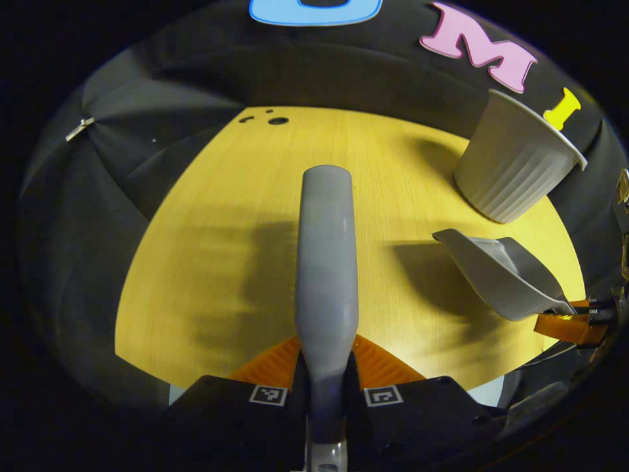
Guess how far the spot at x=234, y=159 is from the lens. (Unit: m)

About 0.369 m.

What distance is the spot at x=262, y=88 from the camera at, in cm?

About 47.4 cm.

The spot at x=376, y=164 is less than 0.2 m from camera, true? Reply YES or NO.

NO.

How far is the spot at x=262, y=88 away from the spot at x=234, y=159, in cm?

About 35.5 cm.

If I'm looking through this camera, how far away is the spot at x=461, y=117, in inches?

About 17.4 in.

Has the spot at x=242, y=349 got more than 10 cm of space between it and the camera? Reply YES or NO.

YES.

